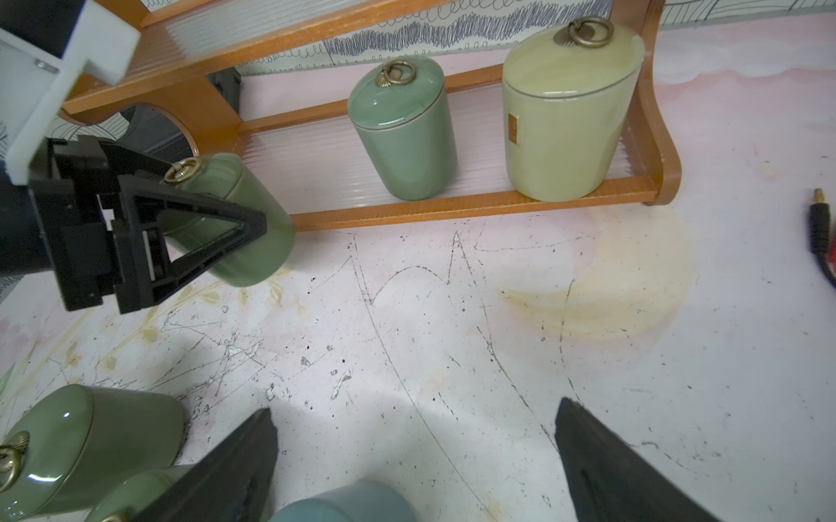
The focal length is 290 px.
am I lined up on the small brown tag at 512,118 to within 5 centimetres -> no
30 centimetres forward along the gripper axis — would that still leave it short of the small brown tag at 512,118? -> no
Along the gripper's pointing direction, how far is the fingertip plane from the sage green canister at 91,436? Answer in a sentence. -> In the gripper's forward direction, the gap from the tips to the sage green canister at 91,436 measures 6.3 centimetres.
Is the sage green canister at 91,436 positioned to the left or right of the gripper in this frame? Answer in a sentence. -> Compared with the jaws, the sage green canister at 91,436 is off to the left.
